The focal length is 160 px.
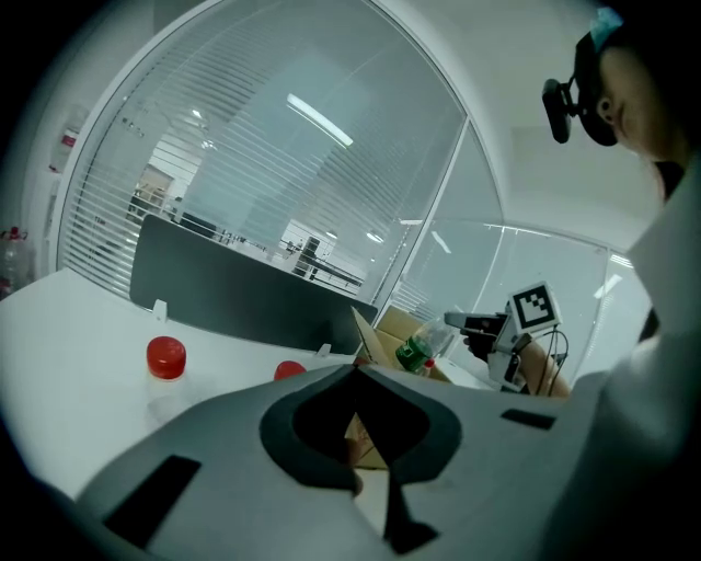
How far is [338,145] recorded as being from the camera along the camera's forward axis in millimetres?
466

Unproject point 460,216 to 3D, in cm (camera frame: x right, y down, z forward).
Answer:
(68.1, -41.5, 91.6)

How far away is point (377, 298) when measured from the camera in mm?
775

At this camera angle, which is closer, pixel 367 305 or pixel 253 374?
pixel 253 374

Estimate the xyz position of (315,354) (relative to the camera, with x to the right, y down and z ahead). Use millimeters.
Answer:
(-144, 276, 579)

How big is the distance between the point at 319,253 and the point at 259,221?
0.729 feet

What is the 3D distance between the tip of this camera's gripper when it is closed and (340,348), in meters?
0.58

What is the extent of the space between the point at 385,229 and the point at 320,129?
0.44 metres

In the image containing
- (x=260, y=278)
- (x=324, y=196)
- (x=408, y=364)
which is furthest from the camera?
(x=324, y=196)

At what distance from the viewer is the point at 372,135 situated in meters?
0.50

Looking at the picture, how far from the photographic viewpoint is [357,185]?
54.8 cm

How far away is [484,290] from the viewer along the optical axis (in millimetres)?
1472

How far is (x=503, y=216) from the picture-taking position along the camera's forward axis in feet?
4.54

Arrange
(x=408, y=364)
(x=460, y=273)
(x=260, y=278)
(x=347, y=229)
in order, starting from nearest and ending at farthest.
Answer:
(x=408, y=364) → (x=260, y=278) → (x=347, y=229) → (x=460, y=273)

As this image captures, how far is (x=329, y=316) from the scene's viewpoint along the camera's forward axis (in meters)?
0.57

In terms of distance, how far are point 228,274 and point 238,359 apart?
8.80 inches

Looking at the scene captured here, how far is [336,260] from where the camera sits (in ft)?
2.00

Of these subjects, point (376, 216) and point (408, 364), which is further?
point (376, 216)

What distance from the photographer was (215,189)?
1.117ft

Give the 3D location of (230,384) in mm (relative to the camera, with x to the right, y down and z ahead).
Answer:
(-271, 227, 276)

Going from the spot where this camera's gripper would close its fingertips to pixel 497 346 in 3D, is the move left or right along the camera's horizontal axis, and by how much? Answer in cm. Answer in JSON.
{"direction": "right", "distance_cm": 21.6}

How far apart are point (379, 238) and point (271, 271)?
17.30 inches

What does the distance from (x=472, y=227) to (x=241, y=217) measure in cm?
137.9

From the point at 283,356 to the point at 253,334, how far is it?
115 mm

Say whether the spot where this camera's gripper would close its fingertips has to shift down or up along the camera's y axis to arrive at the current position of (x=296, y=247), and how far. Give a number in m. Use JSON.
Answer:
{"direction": "up", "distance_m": 0.165}

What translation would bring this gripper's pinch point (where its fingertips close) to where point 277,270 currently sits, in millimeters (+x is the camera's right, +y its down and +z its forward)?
(-222, -83, 324)

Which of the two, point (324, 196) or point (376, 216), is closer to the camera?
point (324, 196)
